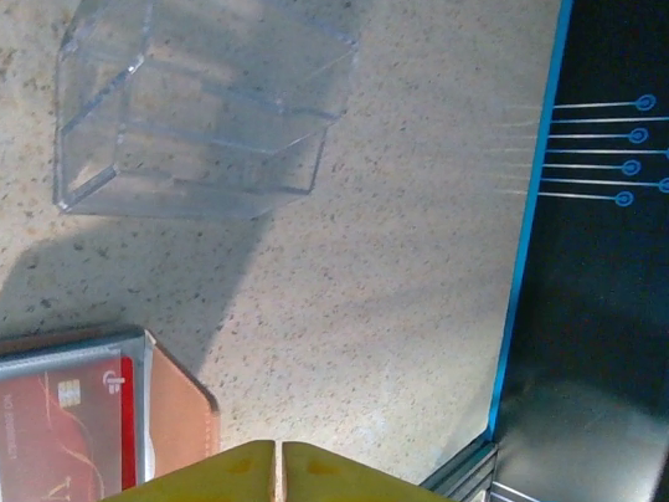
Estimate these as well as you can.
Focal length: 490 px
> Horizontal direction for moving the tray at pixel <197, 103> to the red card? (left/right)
left
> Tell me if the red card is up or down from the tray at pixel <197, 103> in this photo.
down
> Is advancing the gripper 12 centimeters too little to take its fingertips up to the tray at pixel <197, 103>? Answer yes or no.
yes
